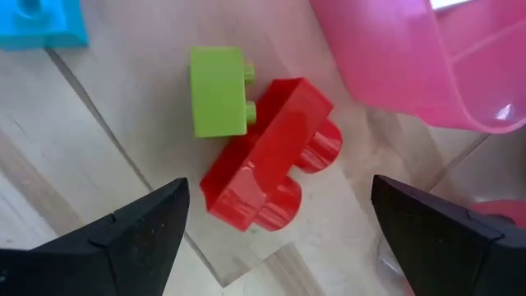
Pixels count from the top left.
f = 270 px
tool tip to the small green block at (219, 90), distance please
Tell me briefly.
4.8 cm, roughly.

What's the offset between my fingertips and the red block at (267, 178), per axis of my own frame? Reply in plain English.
Should be 0.8 cm to the left, 0.7 cm up and 0.2 cm back.

